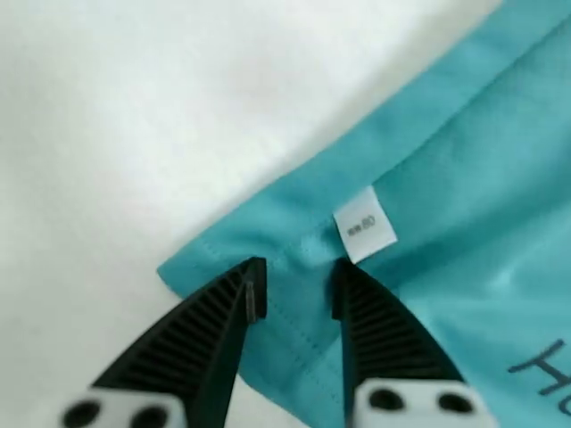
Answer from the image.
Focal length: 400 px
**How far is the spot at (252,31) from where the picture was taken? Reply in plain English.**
The spot at (252,31) appears at a camera distance of 11.0cm.

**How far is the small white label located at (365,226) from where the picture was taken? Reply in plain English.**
The small white label located at (365,226) appears at a camera distance of 12.6cm.

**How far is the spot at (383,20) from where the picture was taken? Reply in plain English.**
The spot at (383,20) appears at a camera distance of 10.4cm.

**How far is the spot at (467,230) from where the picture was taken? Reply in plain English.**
The spot at (467,230) appears at a camera distance of 12.5cm.

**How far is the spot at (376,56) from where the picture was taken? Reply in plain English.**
The spot at (376,56) appears at a camera distance of 10.8cm.

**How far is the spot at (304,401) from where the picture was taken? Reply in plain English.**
The spot at (304,401) appears at a camera distance of 14.0cm.

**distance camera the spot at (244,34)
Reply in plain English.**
The camera is separated from the spot at (244,34) by 11.0cm.

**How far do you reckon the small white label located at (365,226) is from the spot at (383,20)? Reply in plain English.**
The small white label located at (365,226) and the spot at (383,20) sit about 5.8cm from each other.

